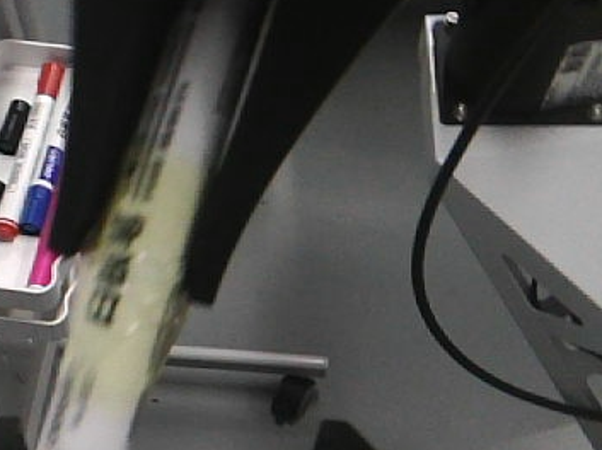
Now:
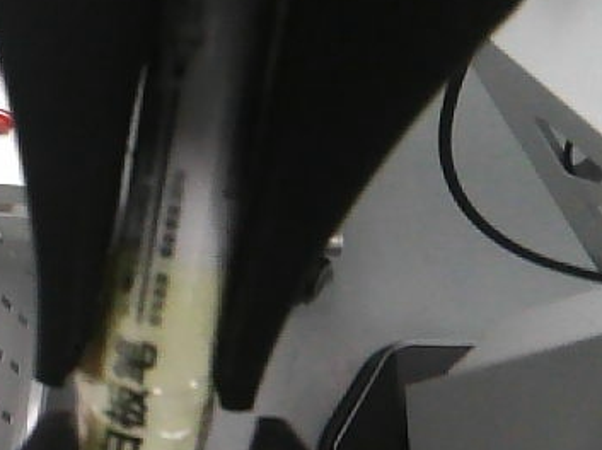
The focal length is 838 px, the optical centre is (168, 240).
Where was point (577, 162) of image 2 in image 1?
[542, 299]
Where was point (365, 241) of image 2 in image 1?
[348, 365]
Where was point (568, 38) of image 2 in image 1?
[531, 185]
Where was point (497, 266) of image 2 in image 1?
[477, 397]
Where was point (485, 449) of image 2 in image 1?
out of view
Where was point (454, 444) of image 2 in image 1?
out of view
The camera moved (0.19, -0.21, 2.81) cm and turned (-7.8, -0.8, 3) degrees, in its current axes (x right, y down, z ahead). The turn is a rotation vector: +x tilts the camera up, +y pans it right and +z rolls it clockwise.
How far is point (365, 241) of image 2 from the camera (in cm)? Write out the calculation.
Same point in image 1: (348, 365)
Lens distortion: small
Without the rotation = (348, 365) rotated by (7.8, 0.8, -3) degrees = (362, 240)
Disparity in x = 362 - 365 = -3 px, too small to triangulate
Depth: about 120.1 cm
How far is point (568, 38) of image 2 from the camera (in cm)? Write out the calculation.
Same point in image 1: (531, 185)
Lens distortion: small
Without the rotation = (531, 185) rotated by (7.8, 0.8, -3) degrees = (546, 48)
Disparity in x = 546 - 568 = -22 px
Pixels from centre = 546 - 168 = 378 px
Depth = (focal length * move right - pixels from centre * move ahead) / disparity = (838 * 0.19 - 378 * 2.81) / (-22) = (159.22 - 1062.18) / (-22) = -902.96 / (-22) = 41.0 cm
